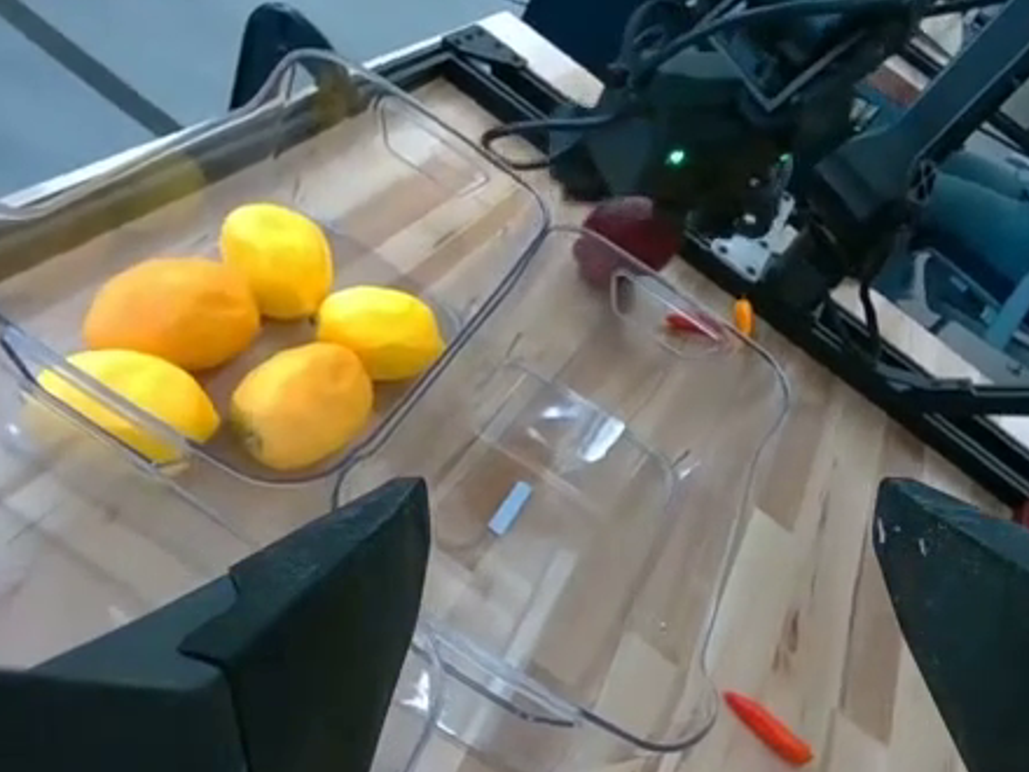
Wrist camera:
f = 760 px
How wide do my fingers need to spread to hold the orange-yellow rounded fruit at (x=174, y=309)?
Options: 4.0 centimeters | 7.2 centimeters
7.2 centimeters
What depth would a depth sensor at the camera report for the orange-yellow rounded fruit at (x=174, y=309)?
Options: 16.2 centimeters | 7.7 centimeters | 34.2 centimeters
34.2 centimeters
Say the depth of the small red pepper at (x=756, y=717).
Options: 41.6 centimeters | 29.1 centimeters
41.6 centimeters
